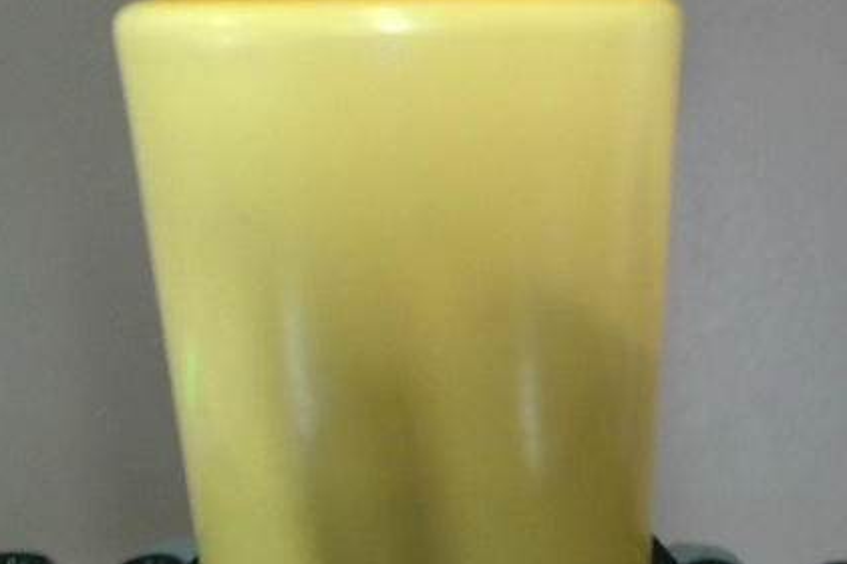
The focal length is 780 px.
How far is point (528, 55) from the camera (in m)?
0.068
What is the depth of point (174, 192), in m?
0.074
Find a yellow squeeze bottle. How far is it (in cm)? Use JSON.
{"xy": [399, 63], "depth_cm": 6.6}
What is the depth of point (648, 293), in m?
0.084
